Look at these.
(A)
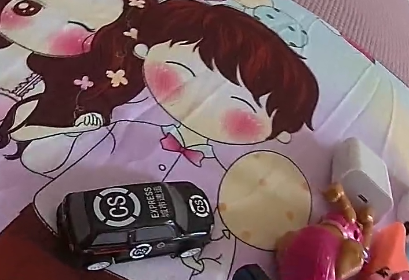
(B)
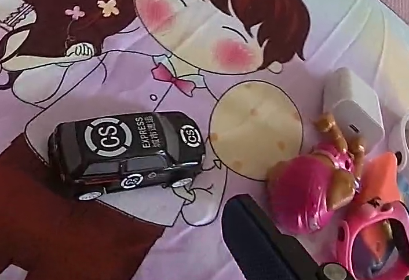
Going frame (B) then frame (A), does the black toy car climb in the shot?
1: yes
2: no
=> 2
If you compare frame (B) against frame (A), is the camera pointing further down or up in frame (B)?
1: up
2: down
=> 2
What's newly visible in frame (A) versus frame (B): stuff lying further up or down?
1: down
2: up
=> 2
